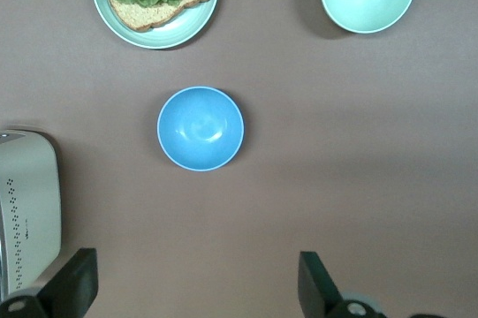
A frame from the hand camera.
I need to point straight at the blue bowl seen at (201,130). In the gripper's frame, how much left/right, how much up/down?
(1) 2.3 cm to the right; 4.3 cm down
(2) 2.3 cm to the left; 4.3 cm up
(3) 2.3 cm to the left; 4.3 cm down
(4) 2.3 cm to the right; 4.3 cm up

2

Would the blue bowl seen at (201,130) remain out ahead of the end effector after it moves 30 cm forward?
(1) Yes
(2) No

1

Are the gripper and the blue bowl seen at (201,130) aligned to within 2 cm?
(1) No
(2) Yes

1

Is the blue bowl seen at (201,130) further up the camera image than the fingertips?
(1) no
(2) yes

2

